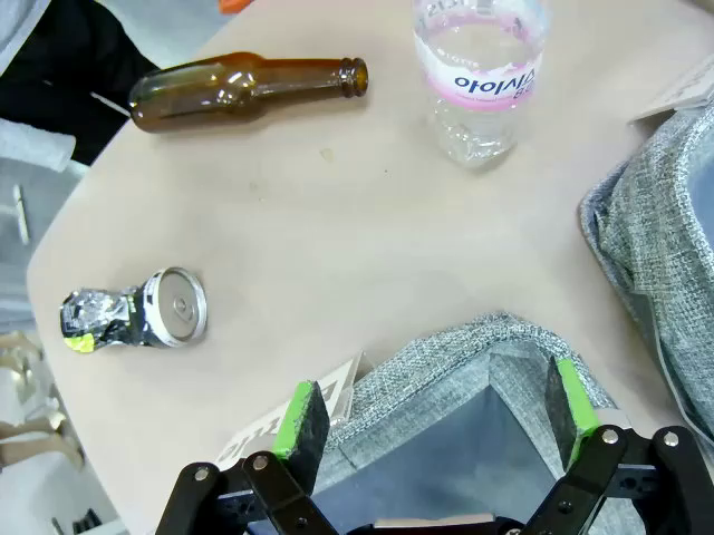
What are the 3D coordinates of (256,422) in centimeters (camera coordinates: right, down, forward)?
(-7.0, 10.4, 26.3)

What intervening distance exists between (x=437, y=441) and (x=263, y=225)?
18.5 cm

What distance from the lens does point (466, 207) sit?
24.1 centimetres

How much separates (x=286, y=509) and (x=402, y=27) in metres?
0.308

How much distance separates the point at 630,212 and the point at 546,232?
7.0 centimetres

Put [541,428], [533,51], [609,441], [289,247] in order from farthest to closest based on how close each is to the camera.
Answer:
1. [289,247]
2. [541,428]
3. [533,51]
4. [609,441]

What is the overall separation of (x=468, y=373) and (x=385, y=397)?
0.211 feet

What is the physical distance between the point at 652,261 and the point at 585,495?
119mm

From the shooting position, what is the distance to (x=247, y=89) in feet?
0.835

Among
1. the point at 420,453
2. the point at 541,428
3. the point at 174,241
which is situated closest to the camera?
the point at 541,428

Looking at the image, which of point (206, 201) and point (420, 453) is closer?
point (420, 453)

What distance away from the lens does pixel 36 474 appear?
4.164 ft

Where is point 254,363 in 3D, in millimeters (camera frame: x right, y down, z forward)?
(-71, 63, 271)

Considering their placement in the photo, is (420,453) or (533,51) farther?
(420,453)

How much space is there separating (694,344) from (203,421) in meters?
0.311

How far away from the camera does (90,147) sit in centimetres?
67.8

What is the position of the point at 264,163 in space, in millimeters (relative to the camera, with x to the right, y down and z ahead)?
(-67, -81, 285)

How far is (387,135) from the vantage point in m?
0.261

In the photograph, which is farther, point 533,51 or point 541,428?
point 541,428

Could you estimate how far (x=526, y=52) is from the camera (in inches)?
5.22

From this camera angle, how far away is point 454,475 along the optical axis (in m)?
0.220

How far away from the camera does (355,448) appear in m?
0.235

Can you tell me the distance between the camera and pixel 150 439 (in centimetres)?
29.4
